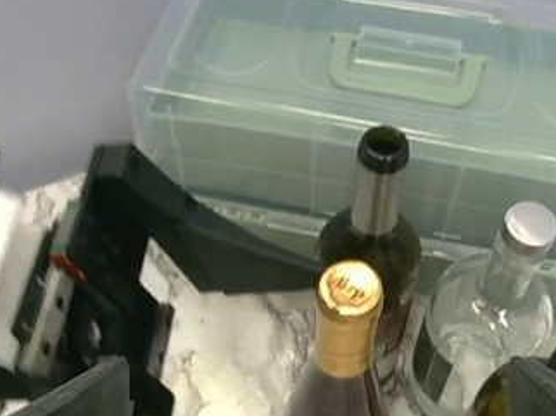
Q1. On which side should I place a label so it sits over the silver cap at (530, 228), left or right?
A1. Right.

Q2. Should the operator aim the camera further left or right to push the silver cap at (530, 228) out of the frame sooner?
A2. Left.

